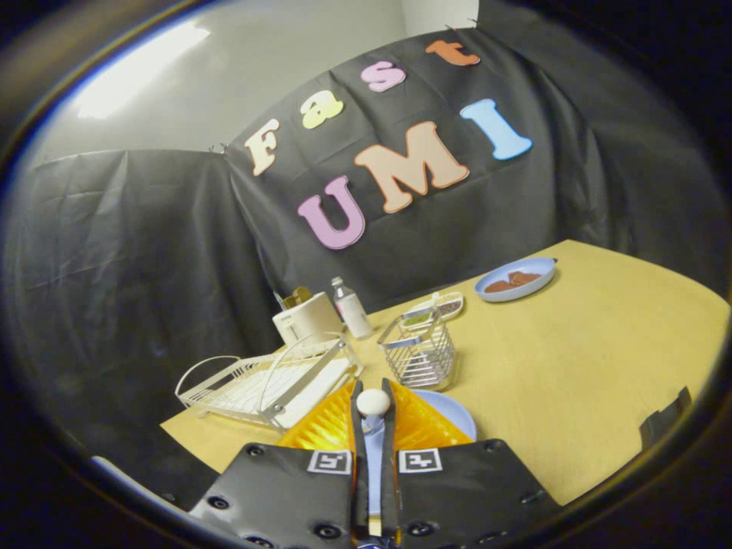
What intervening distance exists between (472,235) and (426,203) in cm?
21.0

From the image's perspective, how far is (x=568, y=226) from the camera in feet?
2.101

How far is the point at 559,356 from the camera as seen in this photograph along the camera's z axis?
0.223m

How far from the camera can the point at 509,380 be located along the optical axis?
0.768 ft

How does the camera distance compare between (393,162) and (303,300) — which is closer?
(303,300)

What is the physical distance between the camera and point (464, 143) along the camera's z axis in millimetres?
732

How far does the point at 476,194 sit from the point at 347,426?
0.883 meters

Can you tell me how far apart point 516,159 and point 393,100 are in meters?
0.558

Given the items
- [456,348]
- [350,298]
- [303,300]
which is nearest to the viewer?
[456,348]

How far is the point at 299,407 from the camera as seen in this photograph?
1.189 ft

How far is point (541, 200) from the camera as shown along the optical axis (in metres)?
0.666

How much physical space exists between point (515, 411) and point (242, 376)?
74.1 centimetres

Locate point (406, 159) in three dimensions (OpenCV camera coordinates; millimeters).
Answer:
(145, -496, 840)

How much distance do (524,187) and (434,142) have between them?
14.67 inches

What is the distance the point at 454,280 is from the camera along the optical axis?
2.949 ft

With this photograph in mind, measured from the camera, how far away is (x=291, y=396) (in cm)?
30.4

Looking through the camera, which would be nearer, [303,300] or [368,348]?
[368,348]

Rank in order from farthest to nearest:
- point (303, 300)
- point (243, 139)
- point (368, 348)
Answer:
point (243, 139) > point (303, 300) > point (368, 348)

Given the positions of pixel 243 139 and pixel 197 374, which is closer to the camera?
pixel 197 374

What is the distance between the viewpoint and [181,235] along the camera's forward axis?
3.081 ft

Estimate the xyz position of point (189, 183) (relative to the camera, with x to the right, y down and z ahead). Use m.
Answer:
(-0.963, -0.578, 1.020)

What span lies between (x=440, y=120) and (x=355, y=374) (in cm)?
97.8

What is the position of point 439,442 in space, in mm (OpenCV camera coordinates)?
(28, 75, 73)
